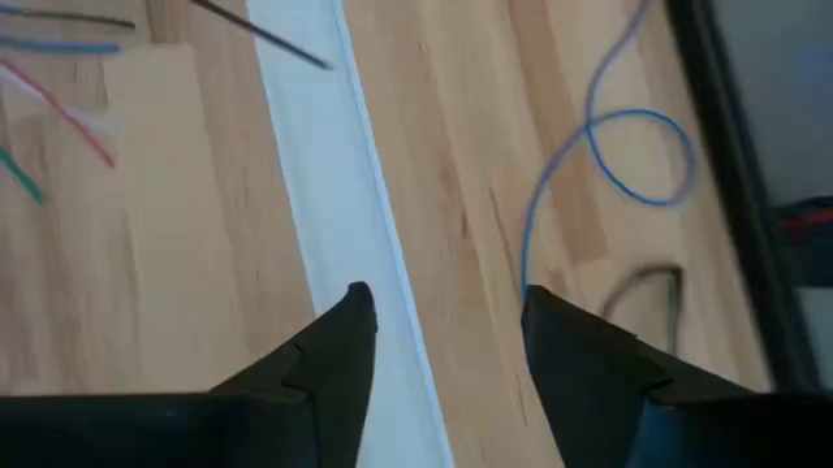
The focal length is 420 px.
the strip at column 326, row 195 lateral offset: 2.3 inches to the left
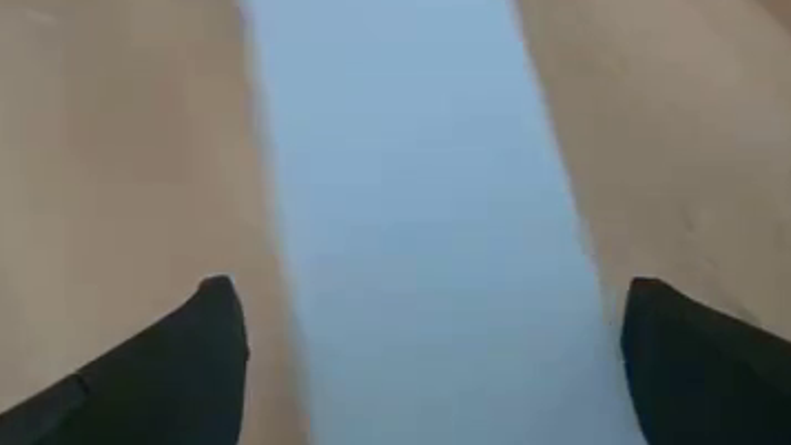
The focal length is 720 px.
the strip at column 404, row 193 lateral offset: 0.2 inches to the left
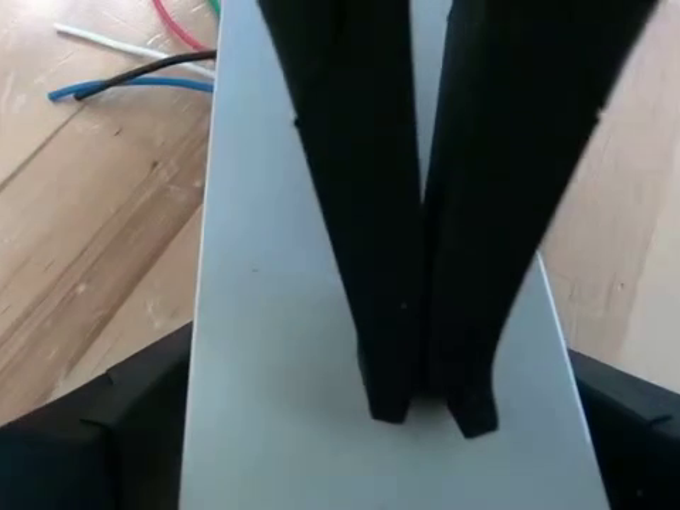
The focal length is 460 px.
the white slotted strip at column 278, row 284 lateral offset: 0.6 inches to the left
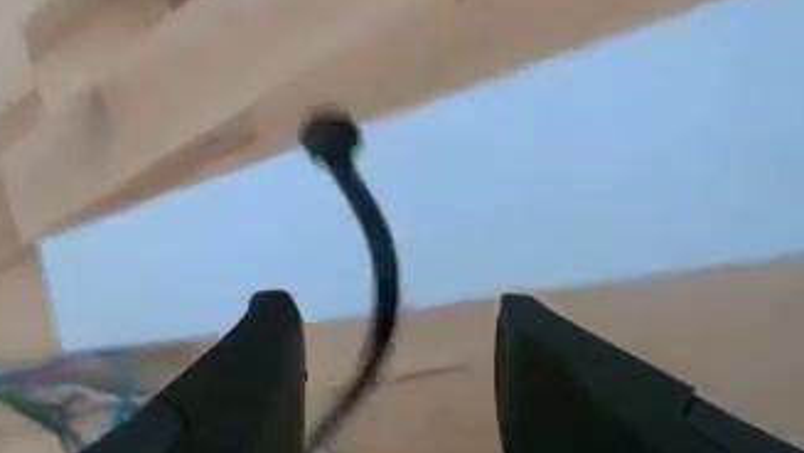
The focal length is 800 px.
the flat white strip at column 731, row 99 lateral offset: 2.8 inches to the right
